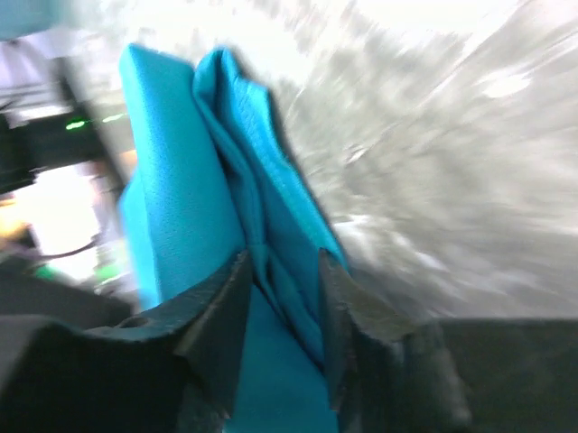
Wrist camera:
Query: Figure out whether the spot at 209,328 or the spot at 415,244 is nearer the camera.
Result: the spot at 209,328
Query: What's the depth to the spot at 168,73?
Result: 14.8cm
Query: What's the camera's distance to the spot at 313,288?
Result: 15.2cm
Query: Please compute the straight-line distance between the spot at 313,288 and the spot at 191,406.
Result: 8.5cm
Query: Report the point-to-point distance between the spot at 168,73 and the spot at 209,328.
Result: 11.2cm
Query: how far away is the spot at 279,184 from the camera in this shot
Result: 14.5cm
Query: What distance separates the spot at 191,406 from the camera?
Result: 7.2cm
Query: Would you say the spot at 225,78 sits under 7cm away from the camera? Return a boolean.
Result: false
